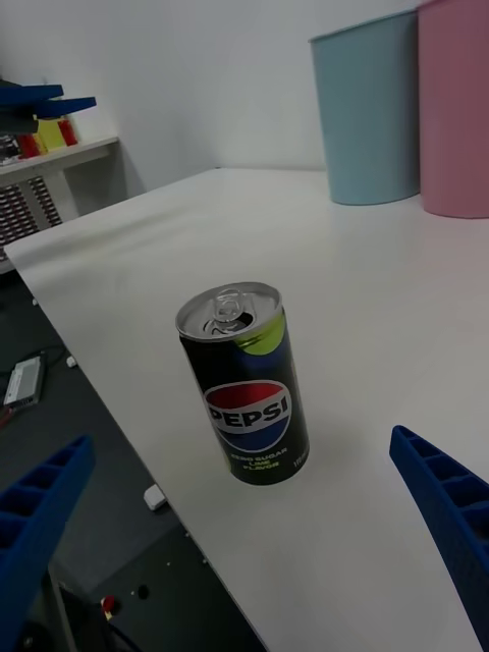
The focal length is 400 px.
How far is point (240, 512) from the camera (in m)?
0.212
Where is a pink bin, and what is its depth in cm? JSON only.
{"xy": [453, 46], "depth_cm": 39.5}
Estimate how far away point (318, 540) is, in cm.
19.0
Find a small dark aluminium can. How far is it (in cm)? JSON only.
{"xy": [239, 351], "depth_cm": 17.5}
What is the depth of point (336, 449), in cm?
23.3
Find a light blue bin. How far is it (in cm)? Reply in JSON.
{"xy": [367, 89], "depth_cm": 50.2}
